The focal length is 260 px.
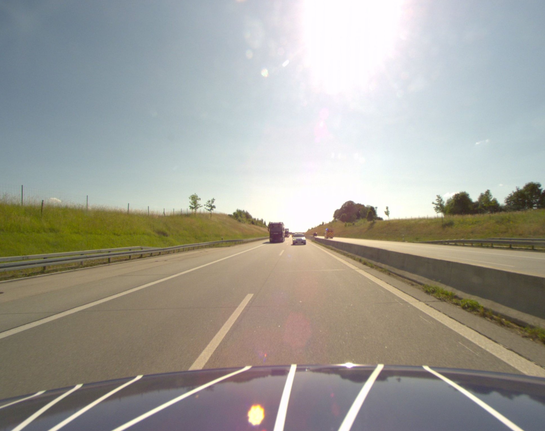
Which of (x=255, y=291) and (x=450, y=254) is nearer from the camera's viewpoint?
(x=255, y=291)

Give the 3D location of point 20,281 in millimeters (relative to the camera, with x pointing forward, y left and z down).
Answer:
(11009, 9995, 2711)

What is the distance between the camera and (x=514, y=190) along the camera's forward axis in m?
66.3

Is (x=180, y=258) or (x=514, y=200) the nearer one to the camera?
(x=180, y=258)

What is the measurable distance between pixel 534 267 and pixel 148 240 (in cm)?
2732

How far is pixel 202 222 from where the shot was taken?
44.7m

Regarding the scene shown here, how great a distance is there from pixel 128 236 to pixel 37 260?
1149 cm

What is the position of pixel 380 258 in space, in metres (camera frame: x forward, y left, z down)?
(10.66, -4.70, 1.87)

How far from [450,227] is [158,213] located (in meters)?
41.6

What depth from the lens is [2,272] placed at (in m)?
10.5

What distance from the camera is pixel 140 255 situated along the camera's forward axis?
20952 mm

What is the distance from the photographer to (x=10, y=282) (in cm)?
1078

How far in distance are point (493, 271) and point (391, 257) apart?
472cm

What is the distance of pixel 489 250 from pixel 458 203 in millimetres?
57566

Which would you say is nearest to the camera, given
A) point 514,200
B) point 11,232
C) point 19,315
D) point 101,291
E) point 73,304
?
point 19,315

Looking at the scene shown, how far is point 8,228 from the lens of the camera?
1490 cm

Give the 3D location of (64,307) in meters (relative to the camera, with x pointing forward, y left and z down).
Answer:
(6.69, 5.12, 2.32)

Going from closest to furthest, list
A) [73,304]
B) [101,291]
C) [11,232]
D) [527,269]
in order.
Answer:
[73,304]
[101,291]
[527,269]
[11,232]

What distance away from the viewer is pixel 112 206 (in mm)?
26803

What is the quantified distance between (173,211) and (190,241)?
399 inches

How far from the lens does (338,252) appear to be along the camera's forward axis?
1953 cm

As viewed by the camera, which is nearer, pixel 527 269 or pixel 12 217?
pixel 527 269

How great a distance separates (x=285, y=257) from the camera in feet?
56.2
